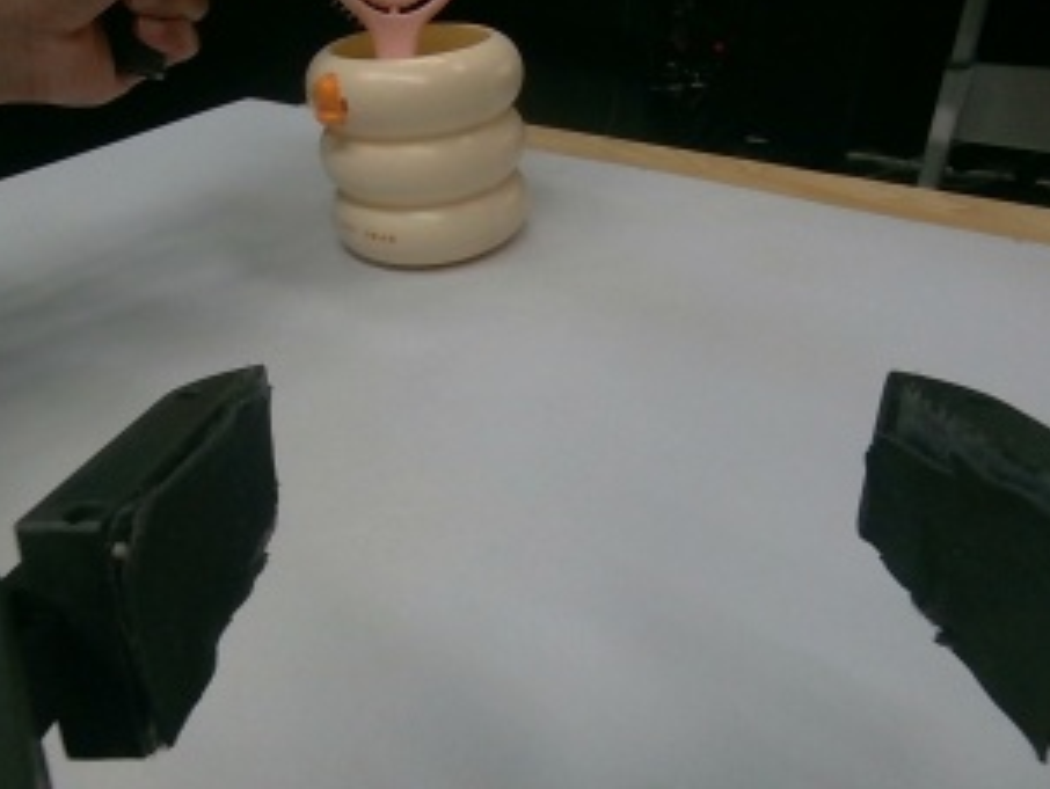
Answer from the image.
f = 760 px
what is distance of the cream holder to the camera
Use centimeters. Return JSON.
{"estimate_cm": 32.9}
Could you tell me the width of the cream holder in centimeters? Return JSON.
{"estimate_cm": 9.6}
